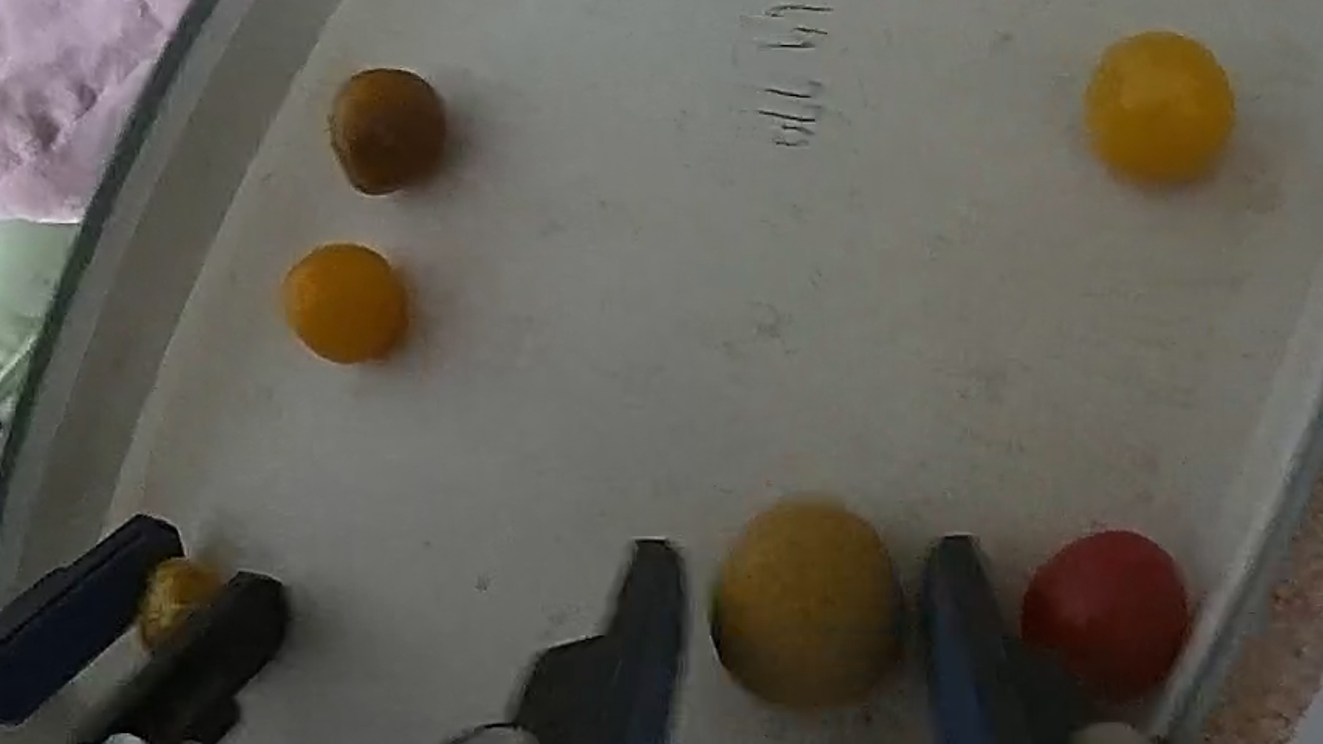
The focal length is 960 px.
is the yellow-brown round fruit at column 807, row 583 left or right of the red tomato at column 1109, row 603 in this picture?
Left

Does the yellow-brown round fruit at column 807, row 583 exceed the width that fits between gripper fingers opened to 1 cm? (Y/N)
Y

